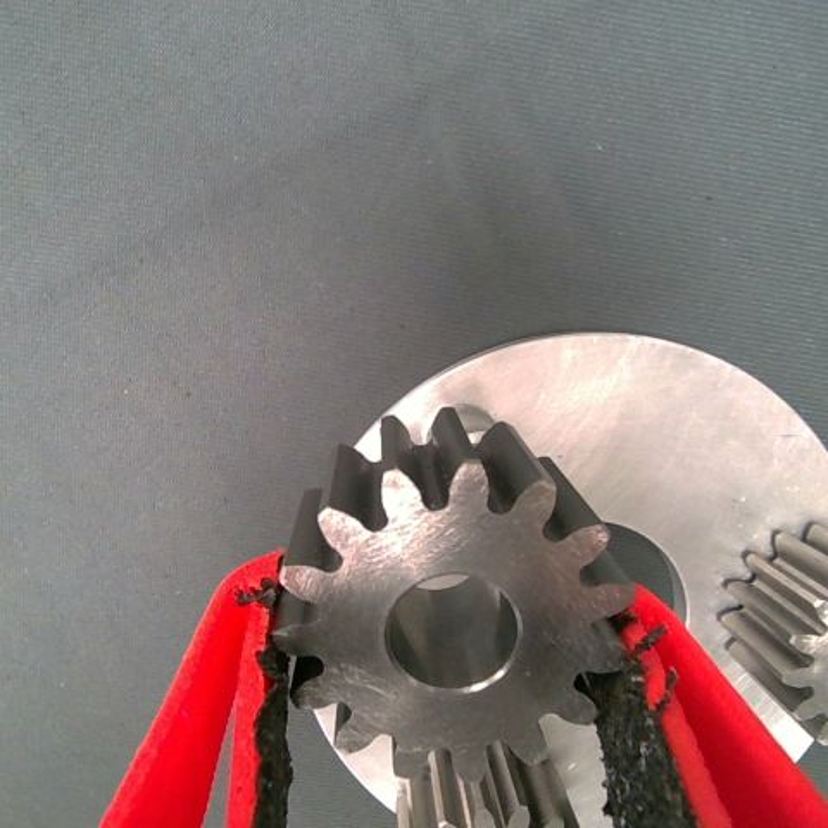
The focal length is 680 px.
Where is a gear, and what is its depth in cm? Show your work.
Pixel: (437, 616)
Endpoints: (329, 486), (544, 713)
Apparent size = √((544 - 329)² + (713 - 486)²) = 313 px
Actual size ≈ 3.8 cm
Distance from the camera = focal length × actual size / apparent size = 680 × 3.8 / 313 = 8.3 cm
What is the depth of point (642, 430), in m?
0.149
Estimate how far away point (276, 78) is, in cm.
14.5
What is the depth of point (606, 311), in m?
0.155
